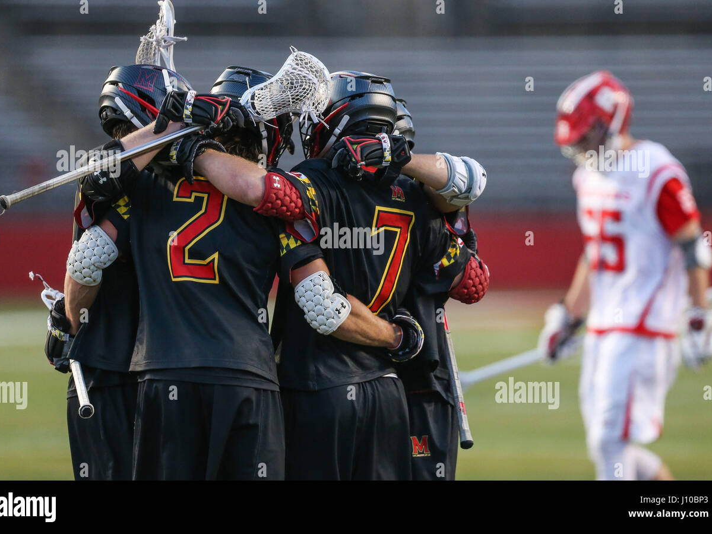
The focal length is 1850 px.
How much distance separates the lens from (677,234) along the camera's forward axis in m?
7.48

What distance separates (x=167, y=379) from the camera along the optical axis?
5268 millimetres

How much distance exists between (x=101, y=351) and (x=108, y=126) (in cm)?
71

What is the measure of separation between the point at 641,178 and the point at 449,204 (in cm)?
197

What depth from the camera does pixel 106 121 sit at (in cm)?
578

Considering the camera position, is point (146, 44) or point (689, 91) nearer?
point (146, 44)

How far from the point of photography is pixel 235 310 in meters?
5.37

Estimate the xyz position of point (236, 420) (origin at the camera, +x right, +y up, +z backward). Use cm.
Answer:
(-34, -44, -528)

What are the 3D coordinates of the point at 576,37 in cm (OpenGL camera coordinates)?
(378, 393, -3162)

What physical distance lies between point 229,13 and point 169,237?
88.4 feet

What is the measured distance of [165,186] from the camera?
17.9 feet

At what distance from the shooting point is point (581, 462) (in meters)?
11.1

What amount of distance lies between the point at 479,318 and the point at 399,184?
1908 cm

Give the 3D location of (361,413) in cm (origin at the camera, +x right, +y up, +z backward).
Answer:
(2, -46, -576)

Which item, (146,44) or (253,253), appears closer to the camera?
(253,253)

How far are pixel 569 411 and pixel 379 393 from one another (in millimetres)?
8829

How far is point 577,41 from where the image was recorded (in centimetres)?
3159

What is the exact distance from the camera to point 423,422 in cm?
618

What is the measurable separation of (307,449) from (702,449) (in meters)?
6.31

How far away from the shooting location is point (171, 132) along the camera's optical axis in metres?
5.26
